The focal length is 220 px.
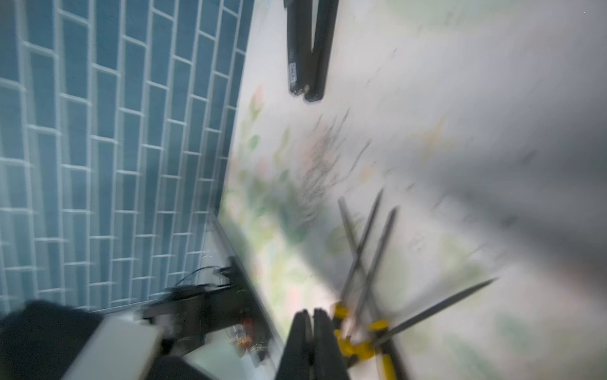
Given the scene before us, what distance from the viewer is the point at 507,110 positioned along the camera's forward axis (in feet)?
0.432

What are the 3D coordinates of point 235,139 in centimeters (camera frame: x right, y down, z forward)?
(-15.2, -10.4, 49.1)

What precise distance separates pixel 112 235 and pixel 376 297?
61.7cm

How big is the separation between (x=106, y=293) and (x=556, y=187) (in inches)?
32.64

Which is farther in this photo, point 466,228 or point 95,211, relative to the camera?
point 95,211

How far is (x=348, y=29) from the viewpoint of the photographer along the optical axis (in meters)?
0.237

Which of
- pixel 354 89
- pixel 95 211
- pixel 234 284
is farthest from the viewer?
pixel 95 211

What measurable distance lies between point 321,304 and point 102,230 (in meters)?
0.554

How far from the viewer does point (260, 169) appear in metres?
0.381

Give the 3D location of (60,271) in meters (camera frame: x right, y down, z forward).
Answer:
(-0.550, 0.172, 0.492)

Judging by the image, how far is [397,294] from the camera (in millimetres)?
178

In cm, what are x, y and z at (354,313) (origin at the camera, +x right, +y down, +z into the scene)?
(5.0, 11.1, 20.9)

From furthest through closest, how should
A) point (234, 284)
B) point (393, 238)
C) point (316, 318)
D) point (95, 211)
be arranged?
point (95, 211)
point (234, 284)
point (393, 238)
point (316, 318)

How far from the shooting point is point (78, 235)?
48.6 centimetres

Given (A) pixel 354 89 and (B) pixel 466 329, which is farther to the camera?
(A) pixel 354 89

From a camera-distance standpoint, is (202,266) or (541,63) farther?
(202,266)

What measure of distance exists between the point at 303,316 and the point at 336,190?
0.161 meters

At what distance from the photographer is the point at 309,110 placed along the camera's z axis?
28.3 cm

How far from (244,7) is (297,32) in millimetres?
376

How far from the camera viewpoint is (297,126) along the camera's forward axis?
0.992 ft

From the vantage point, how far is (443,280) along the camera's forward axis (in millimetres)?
152

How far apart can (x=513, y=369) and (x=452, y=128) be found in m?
0.140

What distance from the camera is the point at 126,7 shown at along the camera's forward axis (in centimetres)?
40.6
